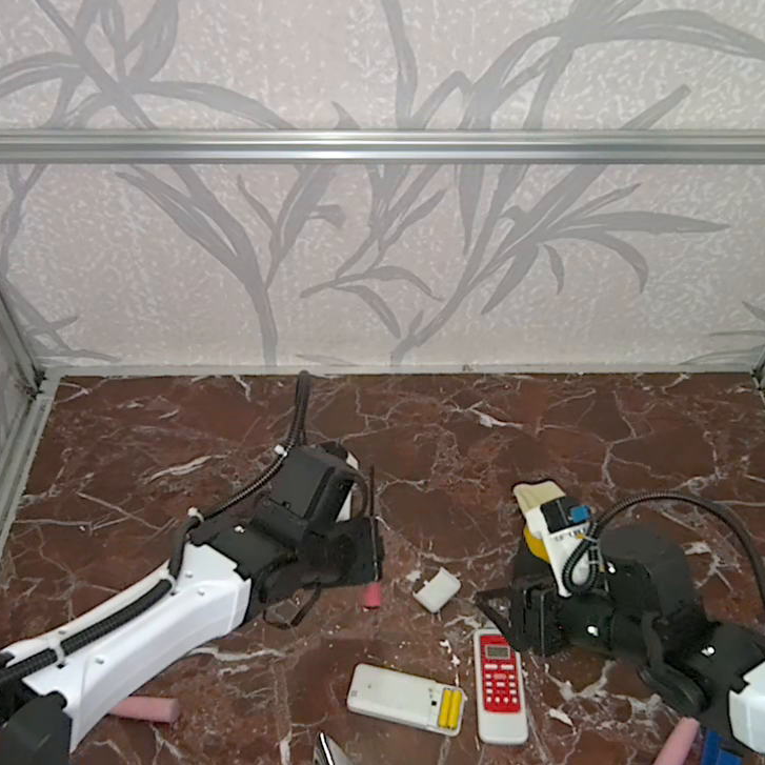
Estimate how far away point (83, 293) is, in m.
1.18
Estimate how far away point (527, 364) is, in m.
1.29
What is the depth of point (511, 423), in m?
1.19
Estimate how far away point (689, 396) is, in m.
1.22
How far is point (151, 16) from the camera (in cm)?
87.2
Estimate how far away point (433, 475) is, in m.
1.12
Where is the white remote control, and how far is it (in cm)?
(437, 592), 100.2 cm
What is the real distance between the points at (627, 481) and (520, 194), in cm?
43.5
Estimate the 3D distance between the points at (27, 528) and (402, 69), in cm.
77.4
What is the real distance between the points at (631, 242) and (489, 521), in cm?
45.3
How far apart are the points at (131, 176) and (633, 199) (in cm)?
68.1
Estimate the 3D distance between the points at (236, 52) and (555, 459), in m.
0.69
